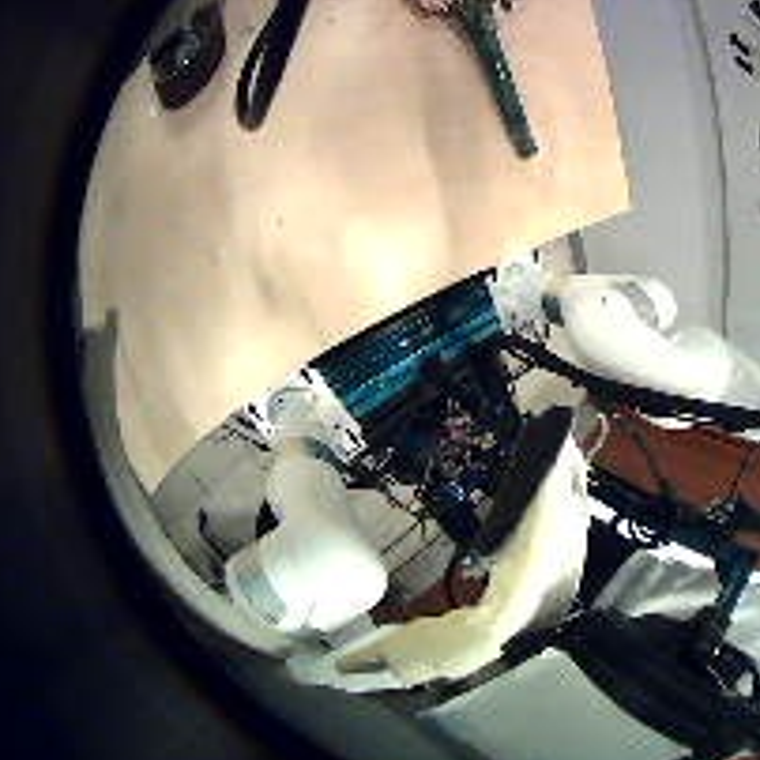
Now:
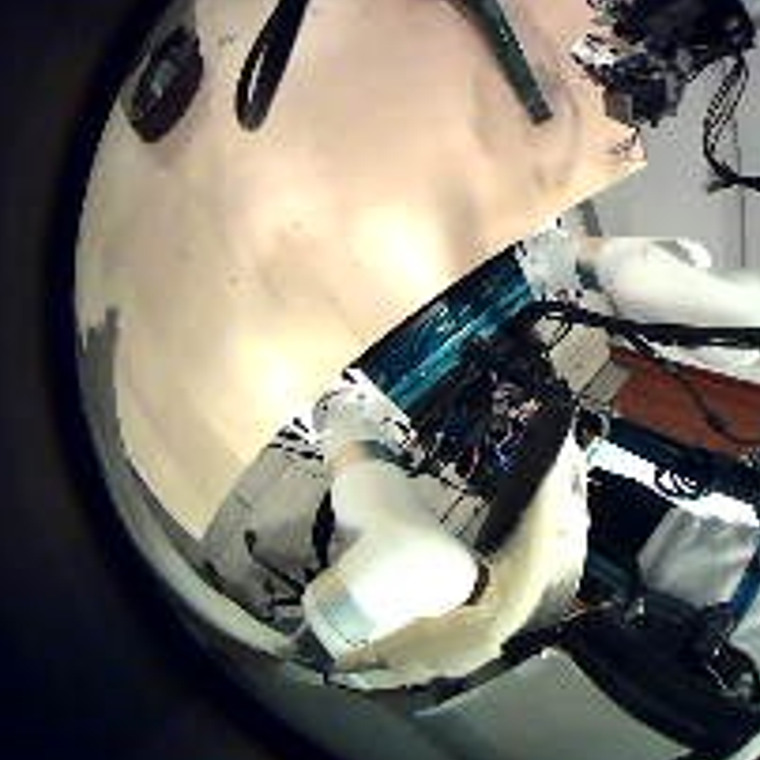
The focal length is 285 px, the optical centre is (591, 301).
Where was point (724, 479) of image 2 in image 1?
[683, 531]
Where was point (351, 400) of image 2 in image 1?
[306, 399]
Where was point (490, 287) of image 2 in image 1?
[458, 310]
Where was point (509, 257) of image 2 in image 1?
[479, 282]
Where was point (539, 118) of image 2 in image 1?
[525, 153]
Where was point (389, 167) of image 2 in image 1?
[374, 181]
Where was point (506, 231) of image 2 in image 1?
[480, 257]
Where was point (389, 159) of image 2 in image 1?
[375, 174]
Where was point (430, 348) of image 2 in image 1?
[390, 361]
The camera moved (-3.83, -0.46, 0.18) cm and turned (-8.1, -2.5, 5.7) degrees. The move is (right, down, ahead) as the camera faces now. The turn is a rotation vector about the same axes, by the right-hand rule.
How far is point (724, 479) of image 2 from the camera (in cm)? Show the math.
Same point in image 1: (683, 531)
Lens distortion: too large to triangulate
Depth ≈ 54.5 cm
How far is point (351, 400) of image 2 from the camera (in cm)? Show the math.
Same point in image 1: (306, 399)
Lens distortion: too large to triangulate
Depth ≈ 30.9 cm
